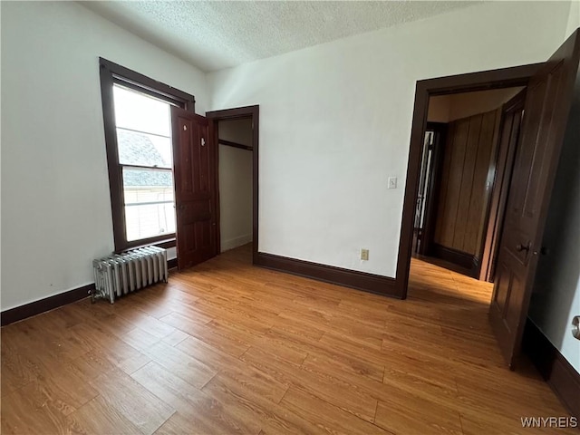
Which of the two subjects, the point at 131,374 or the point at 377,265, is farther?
the point at 377,265

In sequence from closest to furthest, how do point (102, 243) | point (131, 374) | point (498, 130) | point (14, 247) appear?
point (131, 374), point (14, 247), point (102, 243), point (498, 130)

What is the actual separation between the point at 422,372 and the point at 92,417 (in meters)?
1.91

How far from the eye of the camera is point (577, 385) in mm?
1239

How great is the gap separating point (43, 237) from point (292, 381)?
2.40 m

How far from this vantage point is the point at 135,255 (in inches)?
99.5

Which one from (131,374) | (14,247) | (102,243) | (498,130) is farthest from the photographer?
(498,130)

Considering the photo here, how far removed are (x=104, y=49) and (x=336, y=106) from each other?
2413mm

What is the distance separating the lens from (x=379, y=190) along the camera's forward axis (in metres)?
2.46

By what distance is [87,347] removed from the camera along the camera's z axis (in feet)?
5.44

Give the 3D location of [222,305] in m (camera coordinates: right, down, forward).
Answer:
(-0.66, 0.87, 2.26)

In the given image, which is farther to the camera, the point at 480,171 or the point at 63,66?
the point at 480,171

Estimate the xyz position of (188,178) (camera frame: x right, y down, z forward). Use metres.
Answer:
(-1.35, -0.52, 3.06)

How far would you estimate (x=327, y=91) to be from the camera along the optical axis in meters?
2.58

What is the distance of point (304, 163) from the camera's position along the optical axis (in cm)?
281

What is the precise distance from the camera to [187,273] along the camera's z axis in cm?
304

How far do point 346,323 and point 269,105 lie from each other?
263 cm

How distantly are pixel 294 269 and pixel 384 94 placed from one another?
7.33ft

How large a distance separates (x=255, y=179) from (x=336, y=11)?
193 cm

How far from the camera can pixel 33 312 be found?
1987 mm

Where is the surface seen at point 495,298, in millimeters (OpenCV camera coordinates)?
(1802, 712, 2027)

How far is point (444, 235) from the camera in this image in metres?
3.74

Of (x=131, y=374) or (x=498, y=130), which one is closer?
(x=131, y=374)
